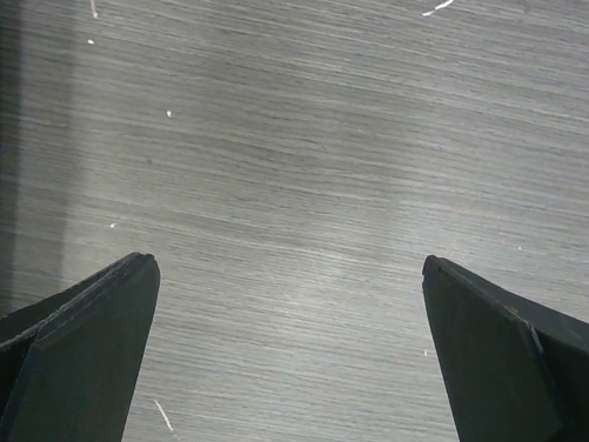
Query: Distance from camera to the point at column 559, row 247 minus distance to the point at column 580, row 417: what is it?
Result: 20.4 cm farther.
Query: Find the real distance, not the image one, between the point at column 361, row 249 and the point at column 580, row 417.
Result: Best guess: 20.4 cm.
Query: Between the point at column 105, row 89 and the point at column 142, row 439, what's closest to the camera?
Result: The nearer one is the point at column 105, row 89.
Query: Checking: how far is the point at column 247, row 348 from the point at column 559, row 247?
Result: 19.8 cm
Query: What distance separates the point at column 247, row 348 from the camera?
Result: The point at column 247, row 348 sits about 28.5 cm away.
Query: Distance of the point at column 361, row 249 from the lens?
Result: Somewhere near 27.3 cm.
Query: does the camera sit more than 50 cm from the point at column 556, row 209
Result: No.
